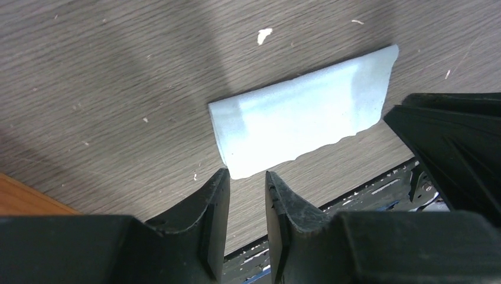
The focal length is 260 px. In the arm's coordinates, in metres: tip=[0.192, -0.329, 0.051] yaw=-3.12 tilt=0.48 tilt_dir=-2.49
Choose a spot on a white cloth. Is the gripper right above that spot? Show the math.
White cloth: at (275, 122)
Spot straight below the gripper: (226, 142)
Error right in the picture ~ 0.036 m
Error up in the picture ~ 0.008 m
Picture right, in the arm's axes = (cos(yaw), sin(yaw)) = (cos(-3.12), sin(-3.12)) = (-1.000, -0.022)
Picture up, in the arm's axes = (-sin(yaw), cos(yaw)) = (0.022, -1.000)
Move = error right * picture right + error up * picture up = 0.036 * (-1.000, -0.022) + 0.008 * (0.022, -1.000) = (-0.036, -0.009) m
Goal = tip + move = (0.192, -0.329) + (-0.036, -0.009) = (0.156, -0.338) m
Distance to move = sqrt((-0.036)**2 + (-0.009)**2) = 0.037 m
Lined up (within 0.02 m)? 0.037 >= 0.02, so no
